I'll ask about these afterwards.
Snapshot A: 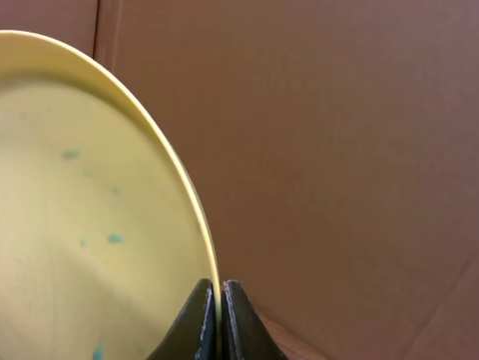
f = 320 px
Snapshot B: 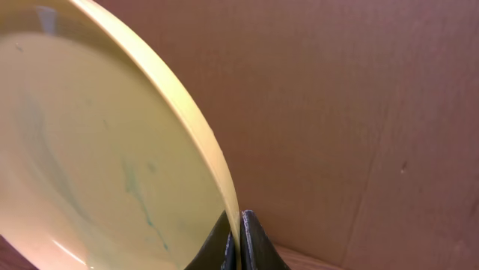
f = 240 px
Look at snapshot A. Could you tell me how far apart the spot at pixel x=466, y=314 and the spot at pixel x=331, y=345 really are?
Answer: 17.8 cm.
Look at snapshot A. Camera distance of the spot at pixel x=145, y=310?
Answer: 11.9 cm.
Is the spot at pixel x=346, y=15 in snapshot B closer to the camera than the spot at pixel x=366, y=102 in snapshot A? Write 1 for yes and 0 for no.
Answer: 1
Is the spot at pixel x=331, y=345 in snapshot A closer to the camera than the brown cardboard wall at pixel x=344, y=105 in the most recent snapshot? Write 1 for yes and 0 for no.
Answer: 0
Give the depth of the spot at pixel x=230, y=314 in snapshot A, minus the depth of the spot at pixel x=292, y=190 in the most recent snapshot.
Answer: -39.0 cm.
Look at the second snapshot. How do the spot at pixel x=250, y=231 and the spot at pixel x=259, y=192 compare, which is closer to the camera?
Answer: The spot at pixel x=250, y=231.
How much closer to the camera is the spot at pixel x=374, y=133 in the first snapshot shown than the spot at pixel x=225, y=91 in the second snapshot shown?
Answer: 6.2 cm.
